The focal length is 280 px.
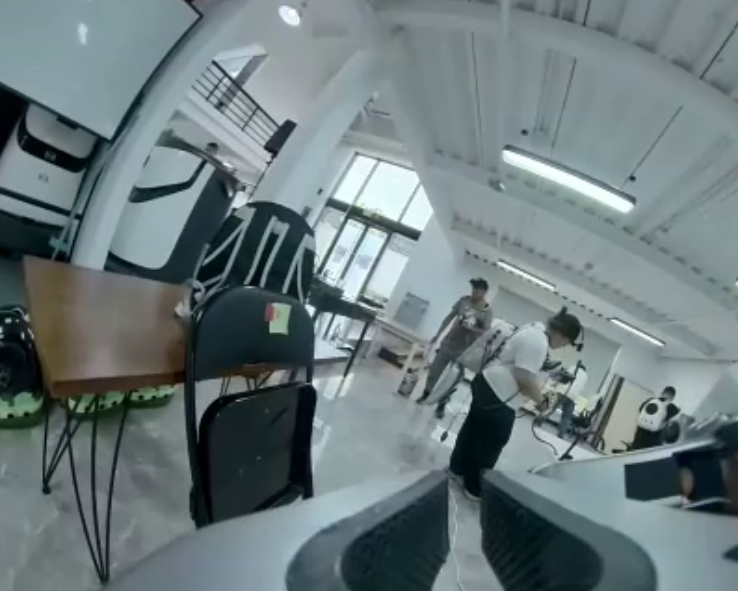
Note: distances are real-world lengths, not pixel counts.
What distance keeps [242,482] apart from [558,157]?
3091 mm

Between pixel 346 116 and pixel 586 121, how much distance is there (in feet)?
6.023

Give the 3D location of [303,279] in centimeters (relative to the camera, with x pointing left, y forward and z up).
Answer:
(19.8, 89.1, 4.9)

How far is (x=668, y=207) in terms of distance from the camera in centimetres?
155.6

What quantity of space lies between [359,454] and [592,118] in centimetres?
299.9

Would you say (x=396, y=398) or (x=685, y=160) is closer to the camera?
(x=685, y=160)

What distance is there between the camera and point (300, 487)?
88.5 centimetres

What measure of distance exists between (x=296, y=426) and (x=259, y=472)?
195 millimetres

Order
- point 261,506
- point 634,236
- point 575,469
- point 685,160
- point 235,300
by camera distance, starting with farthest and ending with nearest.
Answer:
point 634,236 → point 685,160 → point 261,506 → point 235,300 → point 575,469

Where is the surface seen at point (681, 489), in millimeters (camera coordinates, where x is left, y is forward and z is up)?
(-129, 53, -84)

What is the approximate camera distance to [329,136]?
206.5 centimetres

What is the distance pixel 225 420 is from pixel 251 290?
29.8 centimetres

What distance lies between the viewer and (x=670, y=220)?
5.396 feet

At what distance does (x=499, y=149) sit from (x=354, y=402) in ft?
9.726

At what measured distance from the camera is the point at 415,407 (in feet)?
10.267

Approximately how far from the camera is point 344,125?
83.06 inches

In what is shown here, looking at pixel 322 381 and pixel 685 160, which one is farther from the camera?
pixel 322 381

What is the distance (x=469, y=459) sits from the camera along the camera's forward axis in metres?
1.645

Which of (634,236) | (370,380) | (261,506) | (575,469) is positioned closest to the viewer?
(575,469)

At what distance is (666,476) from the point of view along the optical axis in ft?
0.201

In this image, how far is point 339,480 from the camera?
1433mm

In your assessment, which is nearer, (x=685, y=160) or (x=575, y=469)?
(x=575, y=469)

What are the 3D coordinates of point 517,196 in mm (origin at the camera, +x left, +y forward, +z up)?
(-1620, 2849, 1199)
